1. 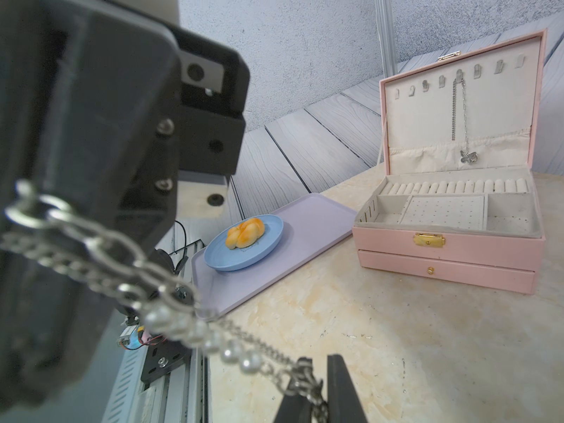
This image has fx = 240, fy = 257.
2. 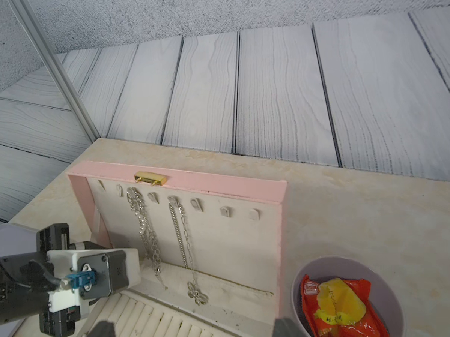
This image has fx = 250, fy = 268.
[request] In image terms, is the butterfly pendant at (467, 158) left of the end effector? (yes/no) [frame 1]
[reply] no
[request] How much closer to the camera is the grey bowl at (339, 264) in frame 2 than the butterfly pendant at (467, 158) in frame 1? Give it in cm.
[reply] 7.6
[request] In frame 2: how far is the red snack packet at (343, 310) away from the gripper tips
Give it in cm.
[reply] 28.1
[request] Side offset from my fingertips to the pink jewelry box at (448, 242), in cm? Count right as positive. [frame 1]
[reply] +16.0
